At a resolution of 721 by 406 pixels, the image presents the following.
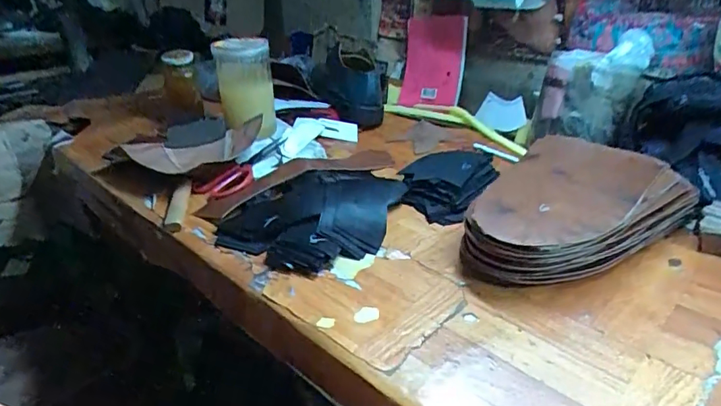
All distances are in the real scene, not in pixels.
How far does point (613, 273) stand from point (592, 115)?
351 mm

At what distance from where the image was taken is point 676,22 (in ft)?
2.708

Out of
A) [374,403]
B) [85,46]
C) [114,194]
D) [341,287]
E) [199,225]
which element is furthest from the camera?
[85,46]

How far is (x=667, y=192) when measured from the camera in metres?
0.636

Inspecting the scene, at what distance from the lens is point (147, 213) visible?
0.765m

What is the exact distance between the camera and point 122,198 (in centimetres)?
80.4

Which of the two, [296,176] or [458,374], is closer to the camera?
[458,374]

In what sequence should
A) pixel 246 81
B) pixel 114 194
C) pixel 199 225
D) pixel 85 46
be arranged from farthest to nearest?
1. pixel 85 46
2. pixel 246 81
3. pixel 114 194
4. pixel 199 225

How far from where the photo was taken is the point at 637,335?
0.500 m

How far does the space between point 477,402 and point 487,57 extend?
980mm

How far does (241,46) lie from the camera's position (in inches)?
37.33

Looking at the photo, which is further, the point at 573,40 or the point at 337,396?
the point at 573,40

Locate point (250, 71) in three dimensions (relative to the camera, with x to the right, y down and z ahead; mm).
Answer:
(-202, -242, 927)

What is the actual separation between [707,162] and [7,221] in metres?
1.362

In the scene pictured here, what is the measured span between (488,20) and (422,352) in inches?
32.62

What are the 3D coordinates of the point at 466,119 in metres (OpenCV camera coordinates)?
(0.216, -0.171, 1.032)

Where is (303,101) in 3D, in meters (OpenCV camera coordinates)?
(-0.130, -0.233, 1.153)

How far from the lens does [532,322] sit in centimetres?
52.3

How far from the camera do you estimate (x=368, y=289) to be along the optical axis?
57.3 cm

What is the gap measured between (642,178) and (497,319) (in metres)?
0.282

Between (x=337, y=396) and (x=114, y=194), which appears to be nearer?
(x=337, y=396)

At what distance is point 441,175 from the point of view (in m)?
0.754

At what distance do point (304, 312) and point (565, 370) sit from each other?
10.29 inches
